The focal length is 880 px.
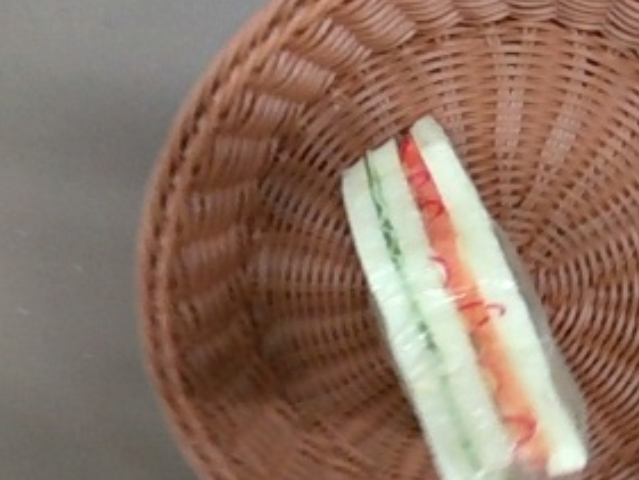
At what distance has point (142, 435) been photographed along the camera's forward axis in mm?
438

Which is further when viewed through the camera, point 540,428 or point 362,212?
point 362,212

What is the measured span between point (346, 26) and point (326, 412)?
0.17 m

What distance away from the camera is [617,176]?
36.6 cm

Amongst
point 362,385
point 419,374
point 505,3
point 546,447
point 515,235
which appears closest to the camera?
point 546,447

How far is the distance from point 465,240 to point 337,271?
84 millimetres

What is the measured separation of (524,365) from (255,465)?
0.15 m

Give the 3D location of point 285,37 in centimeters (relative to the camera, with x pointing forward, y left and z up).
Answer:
(32.6, 1.2, 7.2)

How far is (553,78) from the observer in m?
0.36

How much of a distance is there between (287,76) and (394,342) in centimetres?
11.1

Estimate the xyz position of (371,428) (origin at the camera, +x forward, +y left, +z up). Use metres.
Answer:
(0.408, -0.025, -0.089)

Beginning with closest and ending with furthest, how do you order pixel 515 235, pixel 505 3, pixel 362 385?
pixel 505 3 → pixel 515 235 → pixel 362 385

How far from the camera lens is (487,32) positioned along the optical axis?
1.184 ft

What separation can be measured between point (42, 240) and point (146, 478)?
0.427 feet

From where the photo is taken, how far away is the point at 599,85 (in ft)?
1.18

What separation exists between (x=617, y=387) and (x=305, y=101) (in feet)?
0.62

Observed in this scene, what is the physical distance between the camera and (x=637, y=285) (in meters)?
0.38

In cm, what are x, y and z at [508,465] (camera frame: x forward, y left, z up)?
(28.3, -6.2, -7.4)

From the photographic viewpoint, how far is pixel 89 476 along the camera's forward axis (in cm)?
44.7

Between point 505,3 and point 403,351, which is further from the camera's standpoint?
point 505,3

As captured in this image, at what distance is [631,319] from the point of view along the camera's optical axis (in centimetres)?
38.2

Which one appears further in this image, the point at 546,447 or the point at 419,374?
the point at 419,374

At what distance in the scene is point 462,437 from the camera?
0.29 meters
